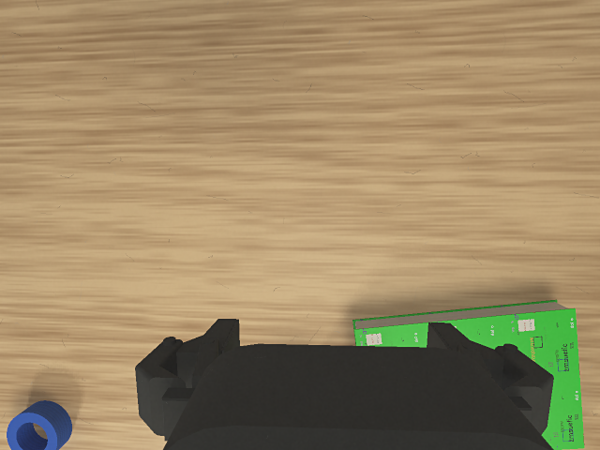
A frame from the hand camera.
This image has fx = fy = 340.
the spot at pixel 476,262 camera distance (centimeters)	29.4
the spot at pixel 213,207 depth (from camera) (centimeters)	30.8
straight-line distance the spot at pixel 232,362 to the spot at pixel 476,262 (centimeters)	26.7
distance between the spot at pixel 165,23 and the spot at pixel 213,207 (centimeters)	16.4
depth to the spot at pixel 386,181 (centimeters)	29.4
